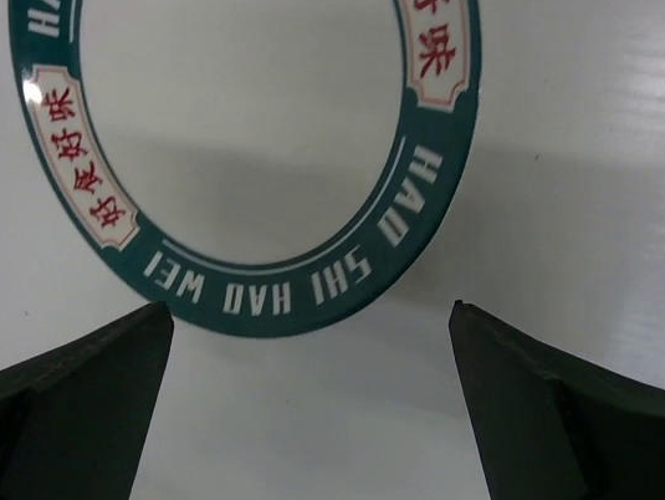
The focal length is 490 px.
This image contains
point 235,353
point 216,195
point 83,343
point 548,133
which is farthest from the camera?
point 235,353

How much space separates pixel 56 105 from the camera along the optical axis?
0.198m

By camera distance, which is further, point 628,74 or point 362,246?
point 362,246

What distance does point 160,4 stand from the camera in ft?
0.553

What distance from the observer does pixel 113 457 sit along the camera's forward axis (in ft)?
0.353

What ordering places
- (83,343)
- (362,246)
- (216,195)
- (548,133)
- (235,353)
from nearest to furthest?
(83,343), (548,133), (362,246), (216,195), (235,353)

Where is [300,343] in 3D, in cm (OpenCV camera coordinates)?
(-1.3, 3.7, 19.2)

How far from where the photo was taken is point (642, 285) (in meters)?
0.133

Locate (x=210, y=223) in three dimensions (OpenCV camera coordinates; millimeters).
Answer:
(-48, -10, 190)

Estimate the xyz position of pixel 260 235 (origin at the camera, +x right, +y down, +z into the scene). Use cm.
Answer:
(-2.7, -0.5, 18.1)

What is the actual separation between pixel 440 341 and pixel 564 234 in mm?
53

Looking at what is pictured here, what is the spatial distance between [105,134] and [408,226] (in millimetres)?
133

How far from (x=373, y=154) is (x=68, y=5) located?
0.132 m

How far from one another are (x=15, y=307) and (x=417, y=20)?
0.267 meters

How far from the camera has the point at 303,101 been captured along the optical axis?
0.157 meters

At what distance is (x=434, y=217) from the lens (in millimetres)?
145

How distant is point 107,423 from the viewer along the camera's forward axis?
0.105 m

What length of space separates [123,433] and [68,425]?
0.025 metres

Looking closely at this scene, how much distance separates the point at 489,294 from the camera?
0.501ft

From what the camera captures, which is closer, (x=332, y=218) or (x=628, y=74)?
(x=628, y=74)

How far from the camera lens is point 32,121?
198 millimetres

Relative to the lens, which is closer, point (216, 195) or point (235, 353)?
point (216, 195)

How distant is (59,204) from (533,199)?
20.7cm
